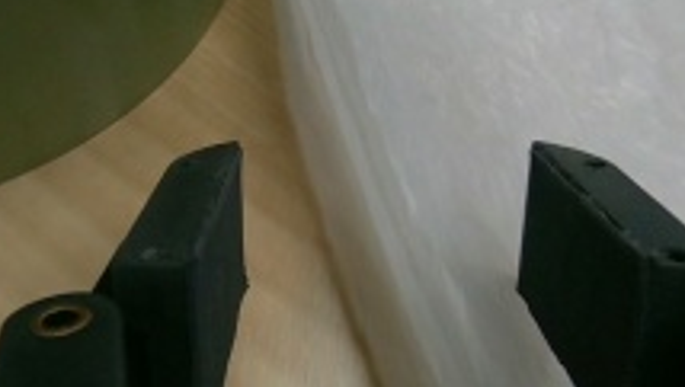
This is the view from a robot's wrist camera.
Q1. Measure the straight-line distance from the surface at x=187, y=55 to the surface at x=392, y=49.
A1. I get 4.4 cm.

Q2. Which has the lower depth value, the surface at x=187, y=55 or the surface at x=452, y=308?
A2. Should be the surface at x=452, y=308.

Q3. Calculate the distance from the surface at x=132, y=308 to the surface at x=388, y=321.
A3. About 5.8 cm, straight-line.

Q4. Checking: how far is the surface at x=78, y=321 from my camera right now?
A4. That's 6.7 cm.

Q5. Depth of the surface at x=392, y=49 from the viewer?
A5. 15.0 cm from the camera.

Q6. For this image, is the camera closer to the surface at x=388, y=321 or not, when compared with the surface at x=132, y=308?
A6. no

Q7. The surface at x=331, y=283 is how far from the camera?
A7. Its depth is about 12.3 cm.

